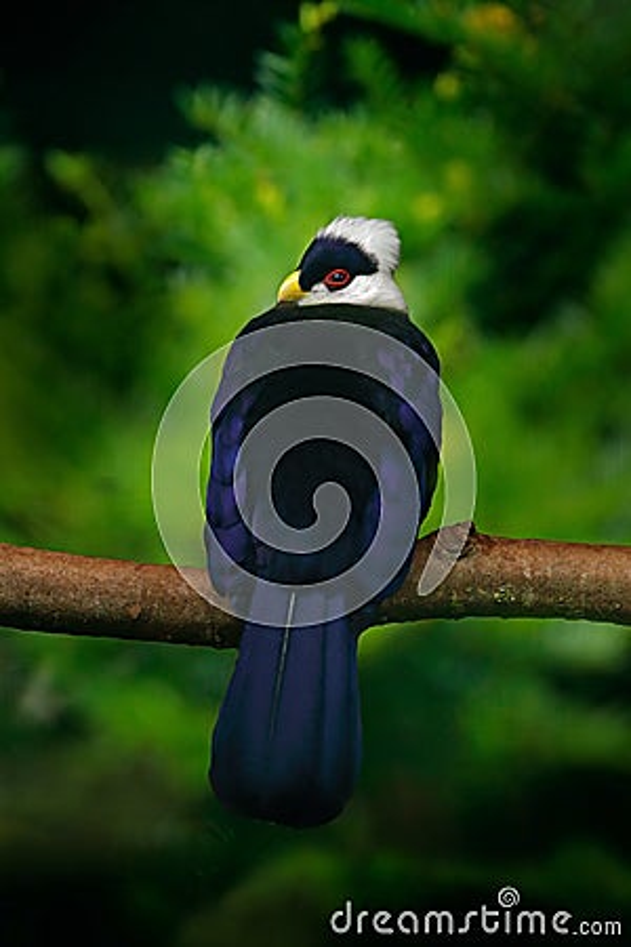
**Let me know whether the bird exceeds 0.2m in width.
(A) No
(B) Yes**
A

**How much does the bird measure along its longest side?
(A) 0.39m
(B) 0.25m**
A

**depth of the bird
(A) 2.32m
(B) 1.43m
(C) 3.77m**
B

